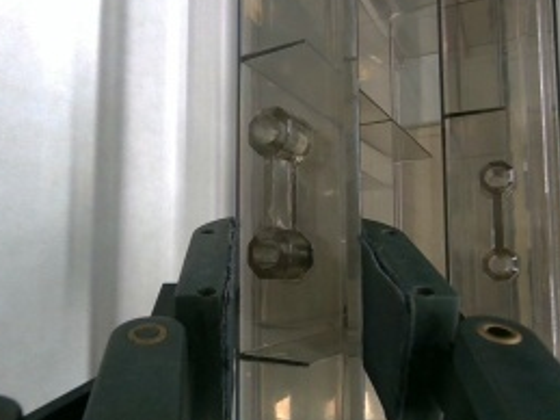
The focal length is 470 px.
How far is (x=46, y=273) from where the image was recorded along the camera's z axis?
0.322 ft

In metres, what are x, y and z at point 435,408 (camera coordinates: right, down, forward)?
(0.024, 0.031, 0.074)

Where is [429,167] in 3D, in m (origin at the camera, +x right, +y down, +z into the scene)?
(0.049, -0.014, 0.158)

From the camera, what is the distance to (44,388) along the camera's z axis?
0.096 metres

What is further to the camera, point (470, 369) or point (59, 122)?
point (59, 122)

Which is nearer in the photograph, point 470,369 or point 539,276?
point 470,369

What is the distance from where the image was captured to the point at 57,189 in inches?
4.03

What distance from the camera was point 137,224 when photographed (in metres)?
0.125

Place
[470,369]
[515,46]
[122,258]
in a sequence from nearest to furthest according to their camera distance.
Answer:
[470,369]
[122,258]
[515,46]

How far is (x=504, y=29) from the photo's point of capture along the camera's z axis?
14.3 cm

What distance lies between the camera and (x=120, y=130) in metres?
0.121

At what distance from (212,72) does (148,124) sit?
0.042 m

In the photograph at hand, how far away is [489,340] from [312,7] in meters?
0.064

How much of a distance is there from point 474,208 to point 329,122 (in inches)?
2.84

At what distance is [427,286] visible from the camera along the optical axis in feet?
0.239

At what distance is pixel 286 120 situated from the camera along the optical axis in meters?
0.080

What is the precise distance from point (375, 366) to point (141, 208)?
76mm

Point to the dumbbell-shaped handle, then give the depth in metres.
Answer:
(282, 208), 0.081 metres
